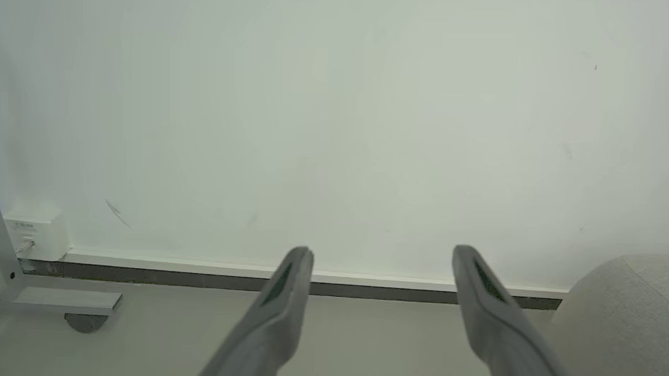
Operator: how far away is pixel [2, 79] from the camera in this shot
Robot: Looks like 62.6 cm.
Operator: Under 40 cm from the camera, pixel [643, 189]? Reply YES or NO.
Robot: NO
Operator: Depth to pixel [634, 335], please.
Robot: About 43.6 cm from the camera.
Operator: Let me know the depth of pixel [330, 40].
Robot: I'd say 61.0 cm.
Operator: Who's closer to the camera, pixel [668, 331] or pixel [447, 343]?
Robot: It's pixel [668, 331].
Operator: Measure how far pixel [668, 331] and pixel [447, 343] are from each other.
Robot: 41.9 cm or so.
